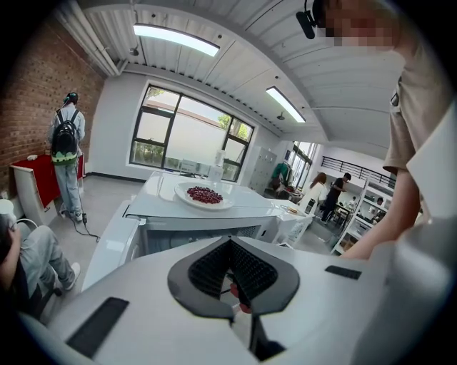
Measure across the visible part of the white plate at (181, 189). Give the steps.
True size ≈ 14.9 cm
Edge pixels: (174, 189), (233, 202)
Size in pixels = √((233 - 174)² + (202 - 189)²) = 60 px
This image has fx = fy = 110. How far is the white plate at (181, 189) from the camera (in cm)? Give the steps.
Depth = focal length × true size / size in pixels = 110 × 14.9 / 60 = 27.3 cm
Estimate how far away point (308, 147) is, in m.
5.500
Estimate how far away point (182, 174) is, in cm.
256.9
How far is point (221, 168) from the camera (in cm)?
298.8
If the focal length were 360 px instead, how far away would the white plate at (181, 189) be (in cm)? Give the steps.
Depth = focal length × true size / size in pixels = 360 × 14.9 / 60 = 89.4 cm
